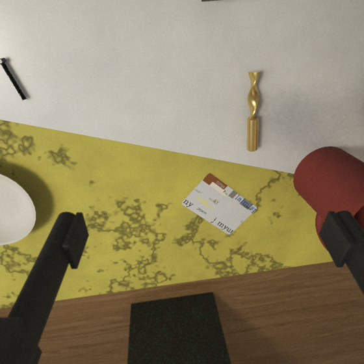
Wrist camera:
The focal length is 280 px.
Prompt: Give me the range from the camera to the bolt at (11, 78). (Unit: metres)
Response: 0.258 m

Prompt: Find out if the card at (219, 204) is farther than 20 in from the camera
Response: No

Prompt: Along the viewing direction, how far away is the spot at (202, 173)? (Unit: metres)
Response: 0.332 m

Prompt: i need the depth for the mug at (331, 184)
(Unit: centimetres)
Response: 28.3 cm

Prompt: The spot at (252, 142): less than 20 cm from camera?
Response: No

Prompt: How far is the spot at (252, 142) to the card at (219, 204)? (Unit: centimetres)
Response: 9.1 cm

